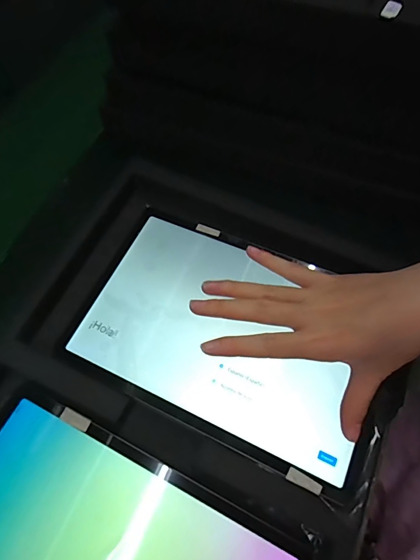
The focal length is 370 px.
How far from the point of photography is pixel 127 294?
0.33 m

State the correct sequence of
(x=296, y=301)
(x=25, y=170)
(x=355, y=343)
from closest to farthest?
(x=355, y=343), (x=296, y=301), (x=25, y=170)

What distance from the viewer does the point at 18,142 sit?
17.34 inches

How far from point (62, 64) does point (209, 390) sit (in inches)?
17.83

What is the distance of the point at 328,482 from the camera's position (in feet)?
0.84

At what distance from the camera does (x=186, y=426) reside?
11.00 inches

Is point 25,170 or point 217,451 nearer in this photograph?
point 217,451

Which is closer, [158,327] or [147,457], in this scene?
[147,457]

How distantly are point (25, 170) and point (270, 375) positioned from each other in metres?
0.34

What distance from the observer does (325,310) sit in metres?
0.25

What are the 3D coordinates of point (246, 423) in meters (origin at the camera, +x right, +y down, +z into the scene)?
(0.027, 0.107, 0.279)

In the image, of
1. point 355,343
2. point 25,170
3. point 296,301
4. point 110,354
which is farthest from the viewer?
point 25,170

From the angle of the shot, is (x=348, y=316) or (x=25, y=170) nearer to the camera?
(x=348, y=316)

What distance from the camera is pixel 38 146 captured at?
1.423 feet

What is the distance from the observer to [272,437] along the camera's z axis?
0.27 meters

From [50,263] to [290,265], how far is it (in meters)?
0.21

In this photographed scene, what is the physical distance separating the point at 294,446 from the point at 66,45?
21.45 inches

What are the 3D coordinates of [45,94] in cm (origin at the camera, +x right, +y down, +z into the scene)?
(-20.8, -23.4, 47.2)

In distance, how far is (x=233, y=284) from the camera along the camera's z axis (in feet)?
0.89

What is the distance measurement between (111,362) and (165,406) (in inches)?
2.27

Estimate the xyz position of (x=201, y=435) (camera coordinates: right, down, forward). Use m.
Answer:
(-0.006, 0.115, 0.276)

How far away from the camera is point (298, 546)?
0.855 feet

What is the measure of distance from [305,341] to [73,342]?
194 millimetres
